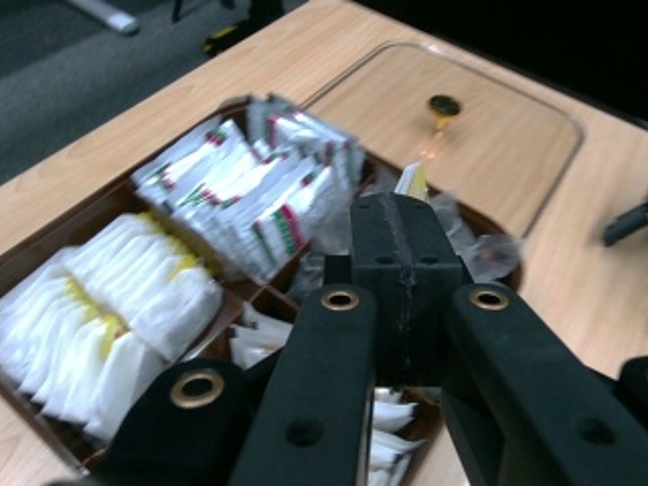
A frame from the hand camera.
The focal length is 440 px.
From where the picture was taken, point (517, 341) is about 0.065 metres away.
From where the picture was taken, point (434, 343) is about 0.088 metres away.
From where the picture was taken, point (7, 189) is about 0.378 metres away.
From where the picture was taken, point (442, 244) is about 0.095 metres away.
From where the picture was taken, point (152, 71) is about 1.614 metres away.
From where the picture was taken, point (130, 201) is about 0.315 metres away.
